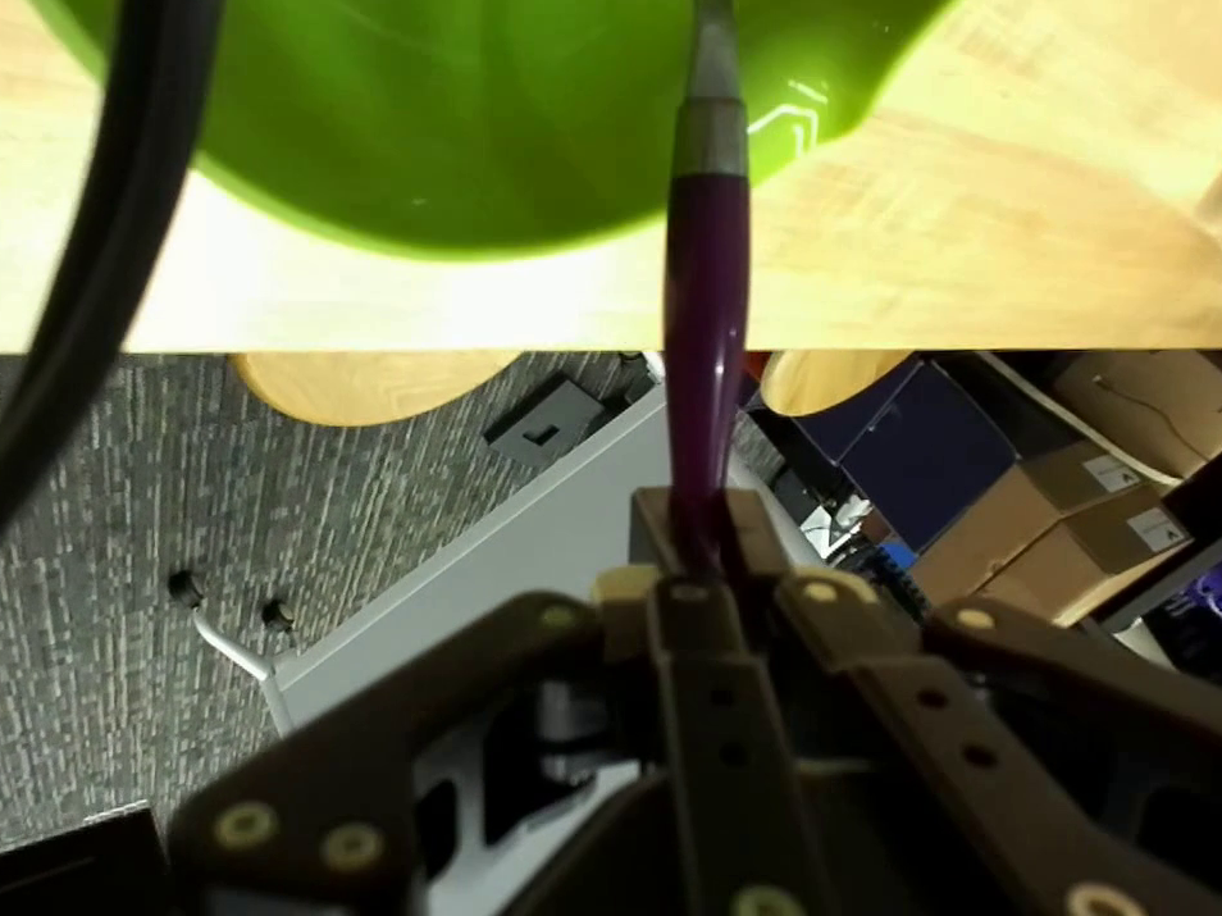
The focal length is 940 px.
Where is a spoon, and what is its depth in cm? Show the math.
Pixel: (708, 290)
Endpoints: (665, 283), (748, 285)
Apparent size = √((748 − 665)² + (285 − 283)²) = 83 px
Physical size ≈ 1.3 cm
Distance = focal length × physical size ÷ apparent size = 940 × 1.3 ÷ 83 = 14.7 cm
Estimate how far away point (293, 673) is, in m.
2.215
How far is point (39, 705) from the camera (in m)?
2.255
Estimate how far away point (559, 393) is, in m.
2.244
